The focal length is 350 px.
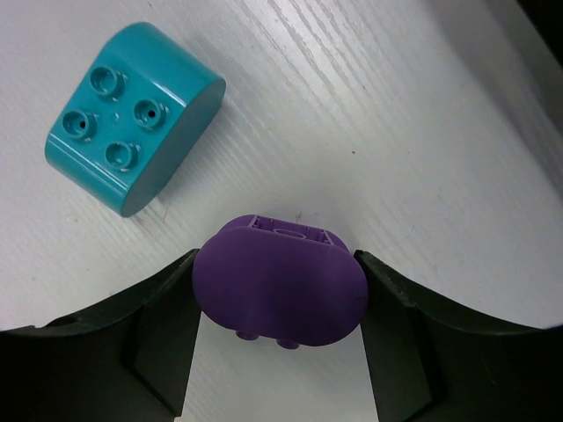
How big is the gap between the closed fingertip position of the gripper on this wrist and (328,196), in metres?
0.034

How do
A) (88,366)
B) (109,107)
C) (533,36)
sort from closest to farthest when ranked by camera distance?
(88,366) < (109,107) < (533,36)

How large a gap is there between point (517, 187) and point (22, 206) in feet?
0.713

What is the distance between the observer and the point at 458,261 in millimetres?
153

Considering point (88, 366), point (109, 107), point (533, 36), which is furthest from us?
point (533, 36)

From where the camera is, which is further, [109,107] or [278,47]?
[278,47]

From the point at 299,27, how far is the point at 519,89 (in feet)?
0.311

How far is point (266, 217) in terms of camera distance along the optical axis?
0.464 ft

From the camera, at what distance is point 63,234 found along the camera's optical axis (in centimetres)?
15.4

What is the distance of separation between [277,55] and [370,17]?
0.133 ft

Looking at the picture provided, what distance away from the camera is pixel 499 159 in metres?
0.147

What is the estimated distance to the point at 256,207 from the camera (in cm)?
15.1

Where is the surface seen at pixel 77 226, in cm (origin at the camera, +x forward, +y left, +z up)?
(15.3, 8.9, -0.7)

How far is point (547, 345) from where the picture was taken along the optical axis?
42 millimetres

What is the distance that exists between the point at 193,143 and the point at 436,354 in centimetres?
11.5

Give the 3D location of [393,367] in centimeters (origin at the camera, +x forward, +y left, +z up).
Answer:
(9.3, -3.1, -4.3)

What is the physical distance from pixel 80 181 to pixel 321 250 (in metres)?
0.084

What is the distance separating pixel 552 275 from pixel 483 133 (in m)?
0.072

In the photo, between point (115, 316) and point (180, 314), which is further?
point (180, 314)

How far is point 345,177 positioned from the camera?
14.9 centimetres

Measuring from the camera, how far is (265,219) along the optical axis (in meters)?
0.140

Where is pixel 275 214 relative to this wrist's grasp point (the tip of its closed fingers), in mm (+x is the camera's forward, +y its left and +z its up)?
(2, 1, 18)

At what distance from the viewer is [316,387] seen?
163 millimetres

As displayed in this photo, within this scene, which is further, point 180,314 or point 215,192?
point 215,192

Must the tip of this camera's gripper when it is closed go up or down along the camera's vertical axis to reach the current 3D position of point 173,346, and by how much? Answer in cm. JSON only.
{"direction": "down", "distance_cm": 2.1}

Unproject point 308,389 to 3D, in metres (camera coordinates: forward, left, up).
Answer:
(0.163, -0.014, -0.085)

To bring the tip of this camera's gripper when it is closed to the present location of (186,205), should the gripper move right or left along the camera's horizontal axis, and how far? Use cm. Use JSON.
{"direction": "left", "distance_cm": 4.0}
